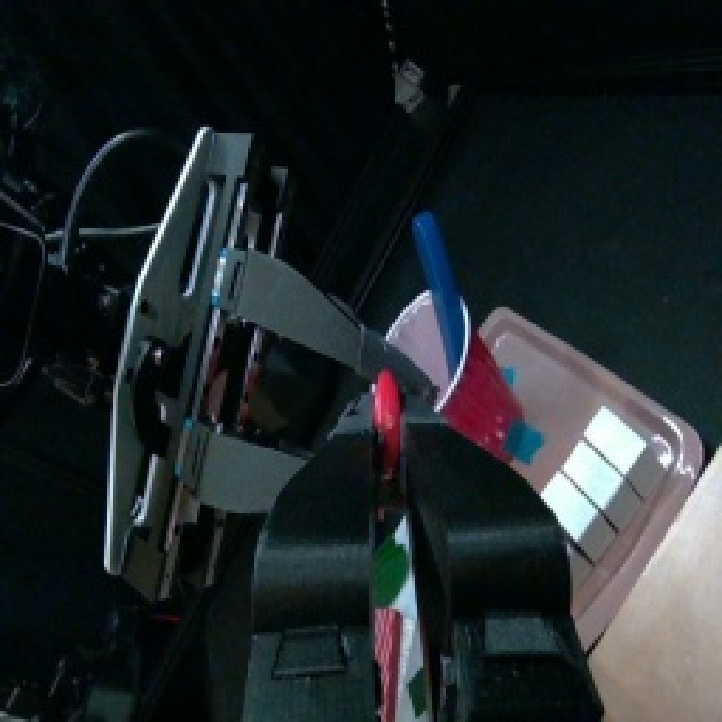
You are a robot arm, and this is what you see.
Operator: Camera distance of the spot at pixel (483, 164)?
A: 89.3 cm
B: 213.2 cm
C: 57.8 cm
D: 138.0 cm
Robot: C
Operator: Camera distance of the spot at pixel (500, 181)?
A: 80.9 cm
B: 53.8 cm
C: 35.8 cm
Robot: B
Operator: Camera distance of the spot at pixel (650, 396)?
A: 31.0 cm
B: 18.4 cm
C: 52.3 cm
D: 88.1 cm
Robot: A
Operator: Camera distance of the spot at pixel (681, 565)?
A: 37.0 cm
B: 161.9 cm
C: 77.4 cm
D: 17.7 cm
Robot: D
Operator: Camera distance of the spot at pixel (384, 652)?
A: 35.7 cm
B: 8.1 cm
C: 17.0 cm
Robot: A
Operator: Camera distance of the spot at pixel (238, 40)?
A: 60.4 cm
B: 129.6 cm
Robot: A
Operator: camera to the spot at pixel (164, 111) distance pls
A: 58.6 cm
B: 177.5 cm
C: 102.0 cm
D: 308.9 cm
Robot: A
